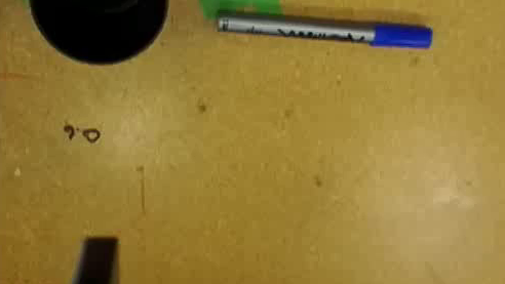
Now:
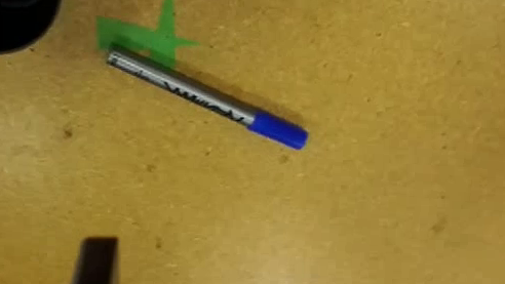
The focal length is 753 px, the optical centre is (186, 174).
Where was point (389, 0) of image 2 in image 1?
out of view
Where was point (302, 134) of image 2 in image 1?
[426, 32]
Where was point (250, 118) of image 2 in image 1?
[371, 34]
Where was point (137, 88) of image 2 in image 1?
[253, 44]
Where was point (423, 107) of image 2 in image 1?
out of view
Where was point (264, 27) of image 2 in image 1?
out of view
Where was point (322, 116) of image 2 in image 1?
[441, 7]
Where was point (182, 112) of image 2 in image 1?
[302, 51]
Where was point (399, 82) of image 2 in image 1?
out of view
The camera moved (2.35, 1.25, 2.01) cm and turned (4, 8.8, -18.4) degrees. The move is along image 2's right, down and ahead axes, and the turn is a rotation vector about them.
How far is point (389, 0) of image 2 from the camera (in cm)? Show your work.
In image 1: out of view, so can't triangulate
Depth by eye ≈ 54.7 cm
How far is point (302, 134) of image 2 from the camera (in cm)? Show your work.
In image 1: (426, 32)
Lens distortion: small
With the camera's turn undone = (426, 32) rotated by (-4, -8.8, 18.4) degrees = (327, 150)
Parallax in x = 327 - 302 = 25 px
Pixels from centre = 327 - 186 = 141 px
Depth = (focal length · move right - pixels from centre · move ahead) / parallax = (753 · 2.35 - 141 · 2.01) / 25 = (1769.55 - 283.41) / 25 = 1486.14 / 25 = 59.4 cm
